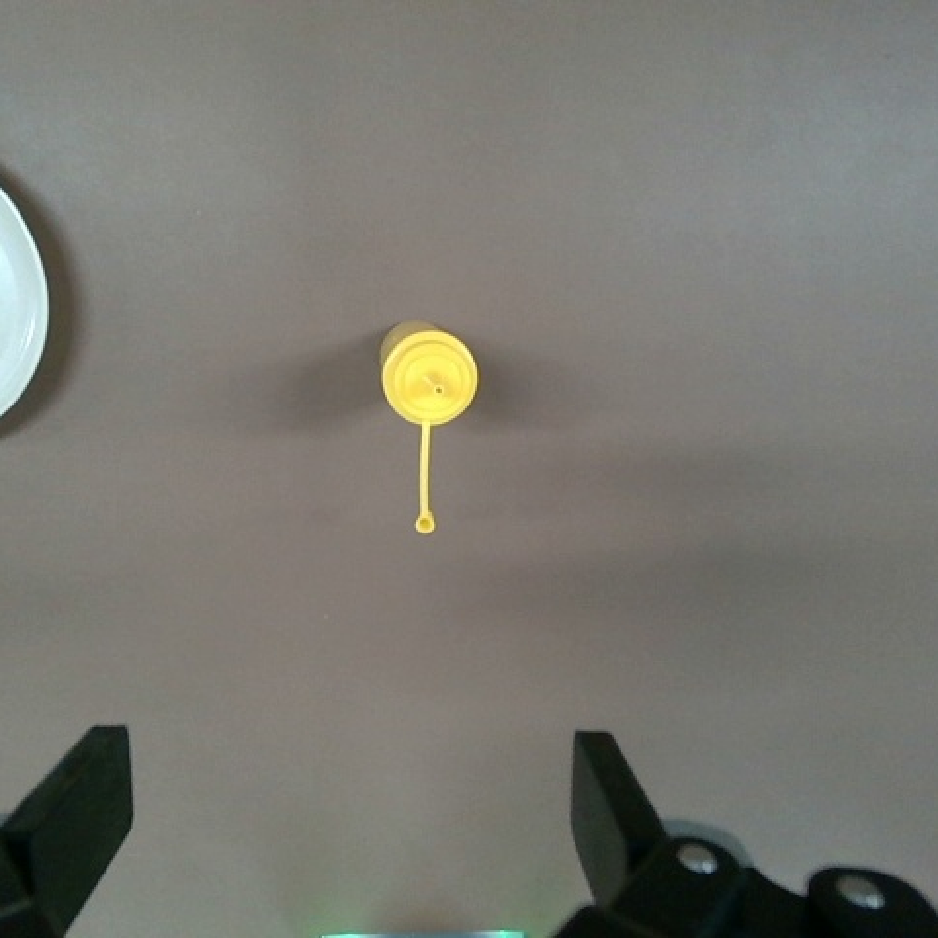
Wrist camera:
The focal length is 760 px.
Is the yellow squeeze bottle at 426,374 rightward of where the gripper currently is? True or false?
True

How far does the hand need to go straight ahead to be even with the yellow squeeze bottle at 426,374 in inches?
8.5 inches

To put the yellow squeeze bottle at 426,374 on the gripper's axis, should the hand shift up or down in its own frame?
Up

